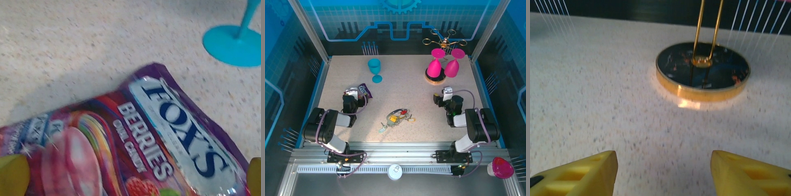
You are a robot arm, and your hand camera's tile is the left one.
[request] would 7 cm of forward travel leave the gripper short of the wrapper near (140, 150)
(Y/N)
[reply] N
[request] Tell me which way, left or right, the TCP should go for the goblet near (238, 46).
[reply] right
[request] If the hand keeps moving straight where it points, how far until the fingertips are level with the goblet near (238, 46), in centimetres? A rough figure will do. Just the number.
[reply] 17
